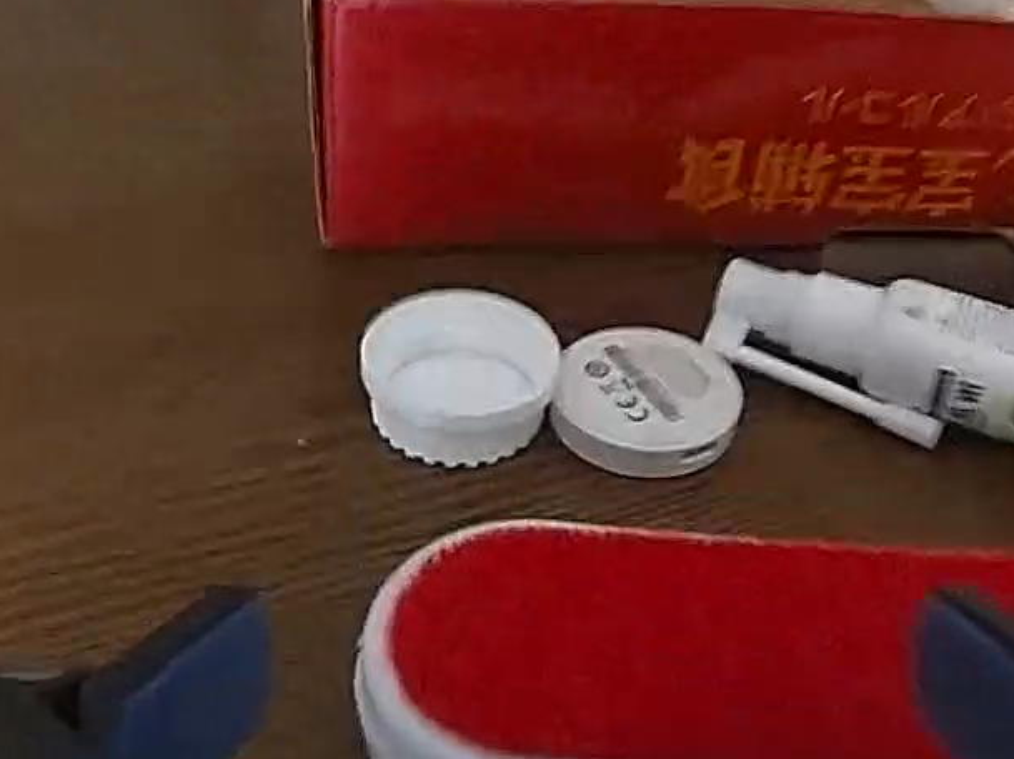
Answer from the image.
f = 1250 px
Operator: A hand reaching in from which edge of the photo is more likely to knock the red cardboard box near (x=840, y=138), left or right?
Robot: right
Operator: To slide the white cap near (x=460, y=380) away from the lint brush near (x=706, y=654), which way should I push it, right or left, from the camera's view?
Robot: left
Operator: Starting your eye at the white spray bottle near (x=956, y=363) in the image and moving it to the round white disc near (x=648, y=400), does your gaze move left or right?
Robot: left
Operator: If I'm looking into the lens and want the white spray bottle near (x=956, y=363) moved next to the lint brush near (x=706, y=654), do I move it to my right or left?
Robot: right
